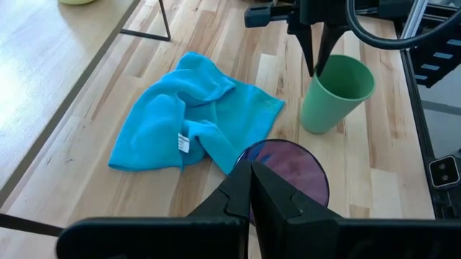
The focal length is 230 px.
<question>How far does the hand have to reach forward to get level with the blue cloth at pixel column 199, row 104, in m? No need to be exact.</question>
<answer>0.31 meters</answer>
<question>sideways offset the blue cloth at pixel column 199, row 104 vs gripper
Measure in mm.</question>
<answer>left by 69 millimeters</answer>
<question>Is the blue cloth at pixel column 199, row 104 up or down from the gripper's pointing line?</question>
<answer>down</answer>
